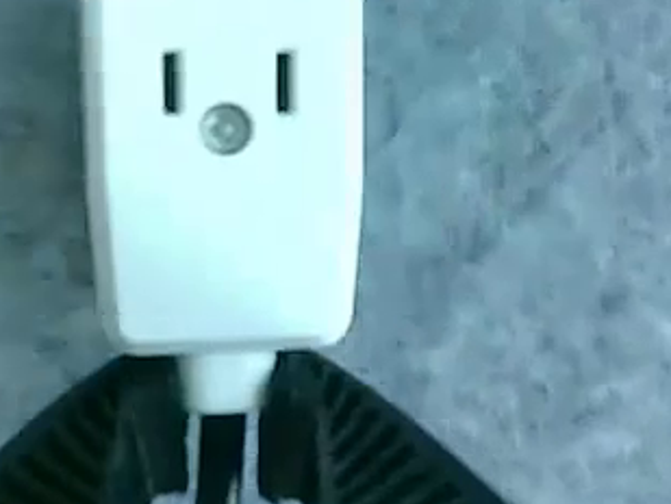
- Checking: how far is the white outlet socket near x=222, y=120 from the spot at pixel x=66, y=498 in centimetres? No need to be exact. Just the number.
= 4
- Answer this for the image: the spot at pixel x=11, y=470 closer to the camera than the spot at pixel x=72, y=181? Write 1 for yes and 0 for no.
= 1
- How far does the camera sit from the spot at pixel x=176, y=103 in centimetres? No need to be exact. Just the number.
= 10
